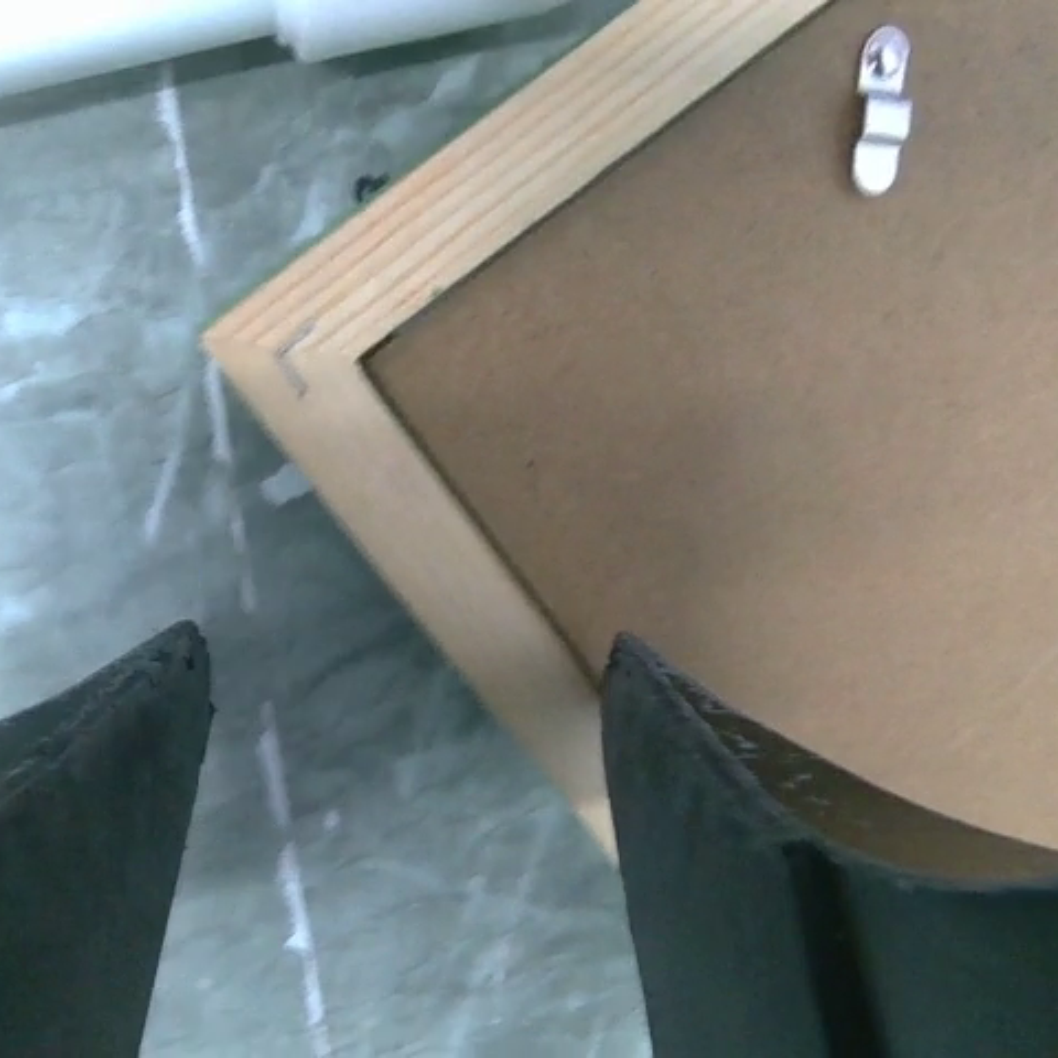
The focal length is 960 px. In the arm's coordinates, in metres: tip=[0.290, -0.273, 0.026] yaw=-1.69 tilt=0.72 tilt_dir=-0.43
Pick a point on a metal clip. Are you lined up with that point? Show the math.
Metal clip: pixel (889, 49)
Spot straight below the gripper: (388, 623)
Error right in the image: about 0.072 m
Error up in the image: about 0.090 m
Image right, in the arm's axes = (cos(yaw), sin(yaw)) = (cos(-1.69), sin(-1.69)) = (-0.119, -0.993)
Image up, in the arm's axes = (-sin(yaw), cos(yaw)) = (0.993, -0.119)
Move = error right * image right + error up * image up = 0.072 * (-0.119, -0.993) + 0.090 * (0.993, -0.119) = (0.081, -0.082) m
New position = tip + move = (0.290, -0.273) + (0.081, -0.082) = (0.371, -0.355) m
Distance to move = sqrt(0.081^2 + (-0.082)^2) = 0.115 m
Lined up (within 0.02 m)? 0.115 >= 0.02, so no
